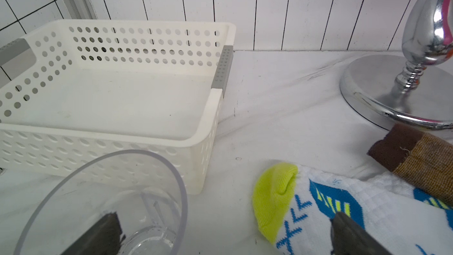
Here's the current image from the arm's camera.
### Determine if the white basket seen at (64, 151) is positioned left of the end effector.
yes

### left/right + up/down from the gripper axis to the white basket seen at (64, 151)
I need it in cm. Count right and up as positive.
-13.0, -3.4

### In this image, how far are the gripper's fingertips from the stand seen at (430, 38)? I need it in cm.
29.2

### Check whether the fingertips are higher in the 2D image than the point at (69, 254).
yes

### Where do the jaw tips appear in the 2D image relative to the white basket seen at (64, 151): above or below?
below

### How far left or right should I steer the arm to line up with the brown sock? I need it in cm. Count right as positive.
18.7

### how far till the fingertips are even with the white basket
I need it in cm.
8.5

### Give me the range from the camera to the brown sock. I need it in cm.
17.6

